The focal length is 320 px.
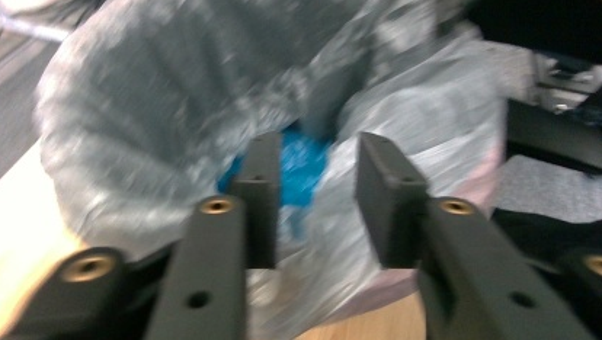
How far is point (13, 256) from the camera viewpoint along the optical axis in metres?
0.390

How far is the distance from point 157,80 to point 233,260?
23.3cm

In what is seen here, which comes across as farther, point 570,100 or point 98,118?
point 570,100

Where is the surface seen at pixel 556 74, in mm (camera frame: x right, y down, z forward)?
(1248, -466, 1528)

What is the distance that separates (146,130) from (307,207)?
0.153m

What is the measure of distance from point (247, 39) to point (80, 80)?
14.2cm

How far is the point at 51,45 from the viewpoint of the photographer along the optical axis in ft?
5.095

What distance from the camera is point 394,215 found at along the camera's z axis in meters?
0.083

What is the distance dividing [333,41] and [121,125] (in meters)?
0.186

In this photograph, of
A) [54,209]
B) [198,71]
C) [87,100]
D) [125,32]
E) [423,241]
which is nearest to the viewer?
[423,241]

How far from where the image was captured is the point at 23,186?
441 millimetres

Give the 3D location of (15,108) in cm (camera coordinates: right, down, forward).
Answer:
(-120.9, -26.2, 132.4)

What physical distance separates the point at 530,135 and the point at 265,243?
49.7cm

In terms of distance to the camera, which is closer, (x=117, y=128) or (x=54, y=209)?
(x=117, y=128)

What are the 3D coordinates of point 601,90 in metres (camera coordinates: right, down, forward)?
(1.212, -0.320, 1.265)

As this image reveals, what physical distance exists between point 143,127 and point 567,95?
1.856 meters

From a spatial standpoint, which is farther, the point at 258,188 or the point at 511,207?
the point at 511,207

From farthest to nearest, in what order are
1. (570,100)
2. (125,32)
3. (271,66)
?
(570,100), (271,66), (125,32)

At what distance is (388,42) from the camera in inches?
9.56

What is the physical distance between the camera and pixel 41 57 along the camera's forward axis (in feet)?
4.925

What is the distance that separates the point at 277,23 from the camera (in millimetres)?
281

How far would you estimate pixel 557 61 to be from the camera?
1554mm

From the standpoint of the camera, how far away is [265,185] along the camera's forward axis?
8.2cm
